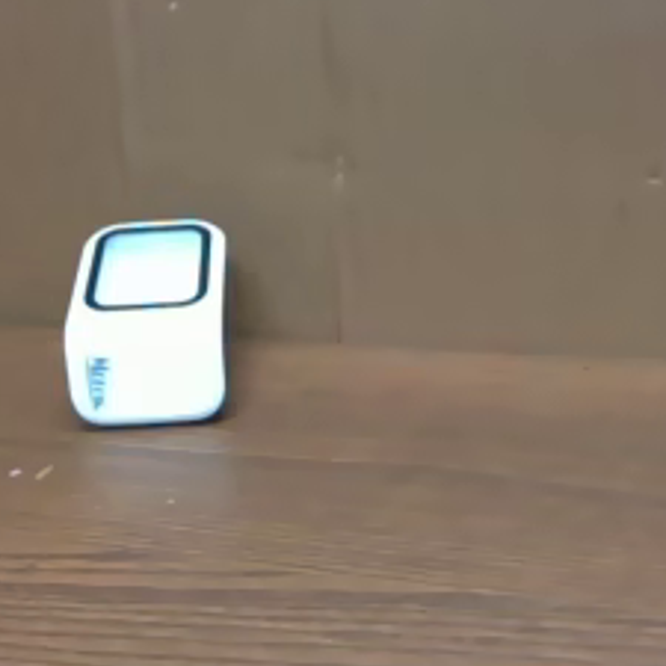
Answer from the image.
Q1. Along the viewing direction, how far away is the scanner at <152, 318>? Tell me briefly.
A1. Seen from the camera, the scanner at <152, 318> lies at a depth of 0.544 m.

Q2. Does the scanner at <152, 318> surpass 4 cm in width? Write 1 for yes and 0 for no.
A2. 1

